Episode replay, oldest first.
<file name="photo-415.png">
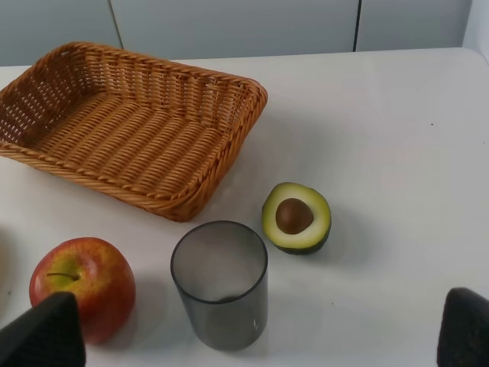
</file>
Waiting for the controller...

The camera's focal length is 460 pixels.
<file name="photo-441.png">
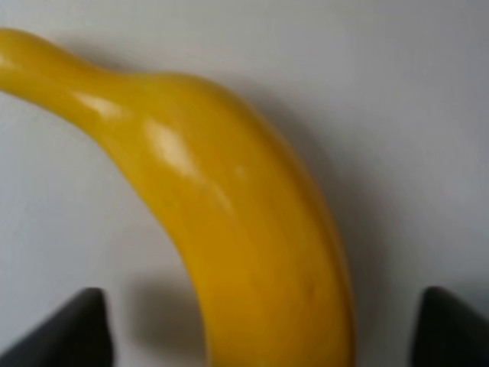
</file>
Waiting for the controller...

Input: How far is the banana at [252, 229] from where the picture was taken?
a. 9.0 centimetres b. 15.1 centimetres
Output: a. 9.0 centimetres
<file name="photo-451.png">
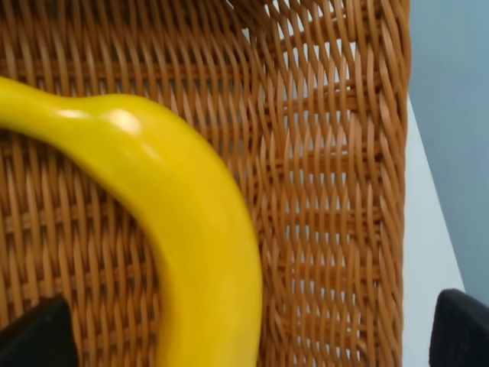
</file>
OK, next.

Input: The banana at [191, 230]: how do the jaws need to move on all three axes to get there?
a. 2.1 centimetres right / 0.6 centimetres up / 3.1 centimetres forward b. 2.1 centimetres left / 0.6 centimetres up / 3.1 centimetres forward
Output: b. 2.1 centimetres left / 0.6 centimetres up / 3.1 centimetres forward
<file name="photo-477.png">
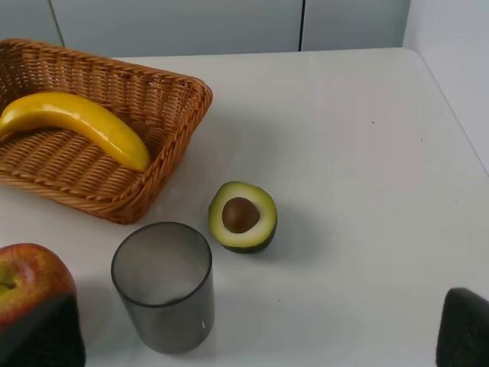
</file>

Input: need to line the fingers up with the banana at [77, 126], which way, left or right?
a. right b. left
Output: b. left
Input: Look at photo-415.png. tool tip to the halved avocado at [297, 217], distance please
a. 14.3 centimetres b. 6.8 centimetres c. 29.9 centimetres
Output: c. 29.9 centimetres
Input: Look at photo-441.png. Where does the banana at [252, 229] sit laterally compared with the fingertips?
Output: 0.3 centimetres left
